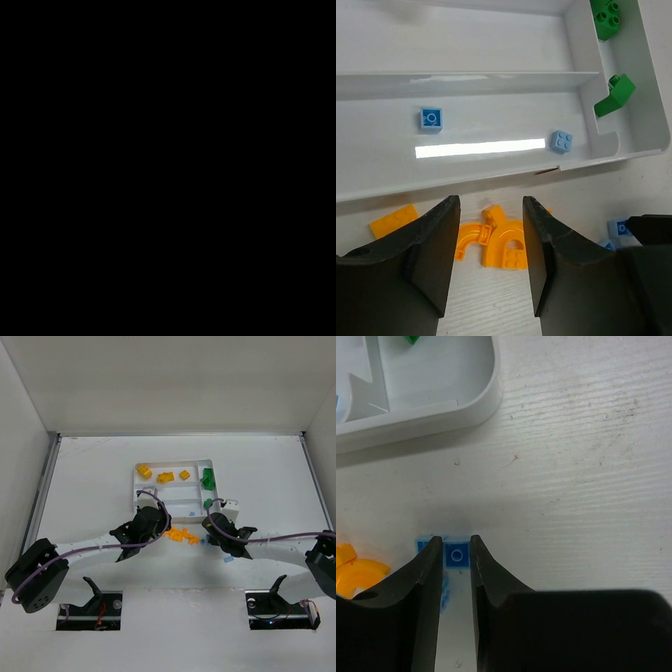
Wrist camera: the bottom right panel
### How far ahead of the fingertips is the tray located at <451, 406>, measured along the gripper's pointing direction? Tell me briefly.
2.0 centimetres or so.

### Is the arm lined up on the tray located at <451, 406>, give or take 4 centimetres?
no

